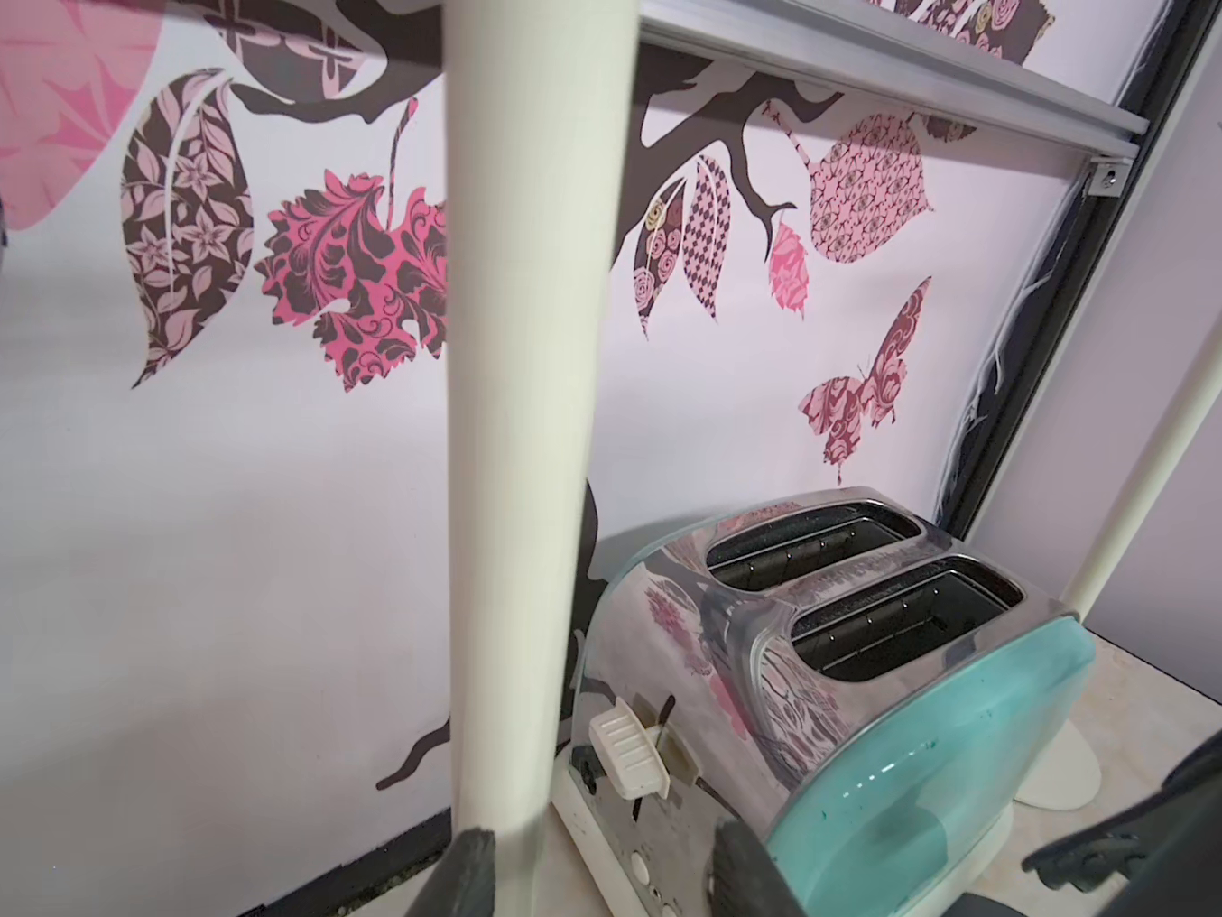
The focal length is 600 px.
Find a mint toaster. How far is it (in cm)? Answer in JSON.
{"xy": [932, 748], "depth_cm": 23.7}
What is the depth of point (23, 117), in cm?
17.2
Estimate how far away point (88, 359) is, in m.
0.204
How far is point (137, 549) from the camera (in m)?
0.238
